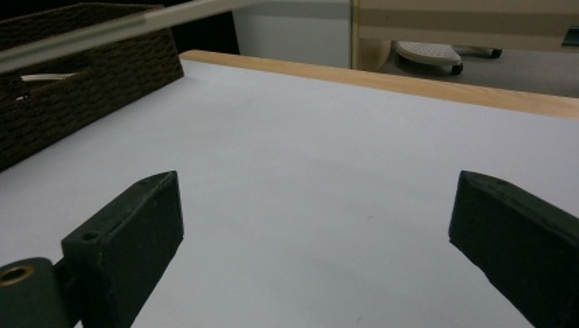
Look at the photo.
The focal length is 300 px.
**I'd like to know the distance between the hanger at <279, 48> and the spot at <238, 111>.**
I don't see a hanger.

**Give a pixel on the basket, and its distance along the optical axis in centimeters.**
<83, 75>, 41.2 centimeters

